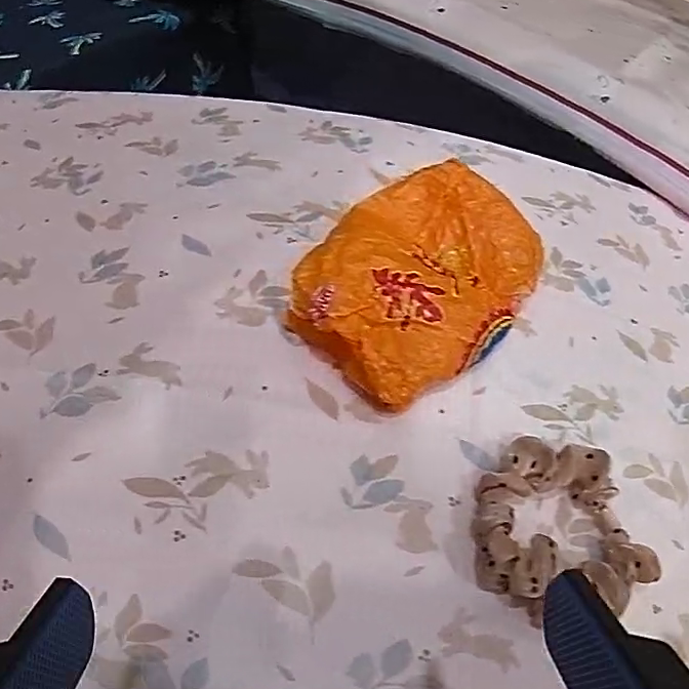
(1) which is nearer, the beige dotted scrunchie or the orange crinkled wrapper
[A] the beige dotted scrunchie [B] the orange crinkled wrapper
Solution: [A]
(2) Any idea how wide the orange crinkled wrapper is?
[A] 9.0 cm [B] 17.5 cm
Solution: [A]
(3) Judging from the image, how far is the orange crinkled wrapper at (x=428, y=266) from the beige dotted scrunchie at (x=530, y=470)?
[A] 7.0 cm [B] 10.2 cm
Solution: [B]
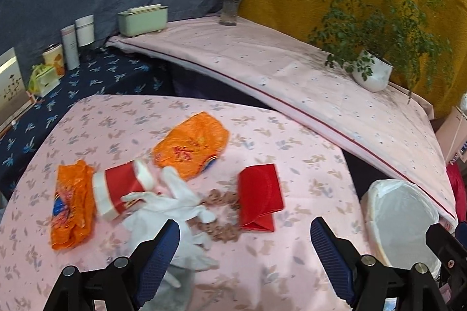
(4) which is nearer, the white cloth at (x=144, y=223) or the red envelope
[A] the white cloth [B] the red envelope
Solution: [A]
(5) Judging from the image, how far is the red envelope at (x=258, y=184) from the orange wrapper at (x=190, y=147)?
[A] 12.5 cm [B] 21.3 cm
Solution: [A]
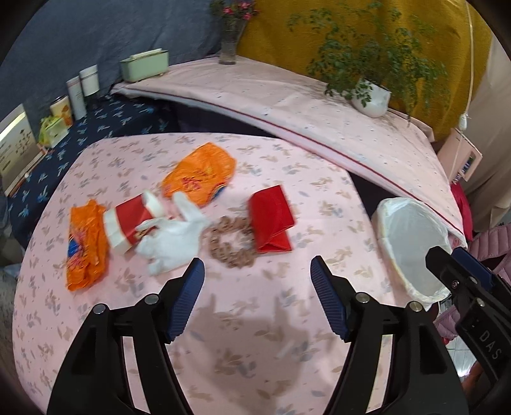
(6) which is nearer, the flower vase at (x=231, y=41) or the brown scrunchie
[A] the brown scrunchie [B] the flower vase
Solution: [A]
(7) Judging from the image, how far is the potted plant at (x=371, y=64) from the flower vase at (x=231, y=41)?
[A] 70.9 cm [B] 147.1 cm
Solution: [A]
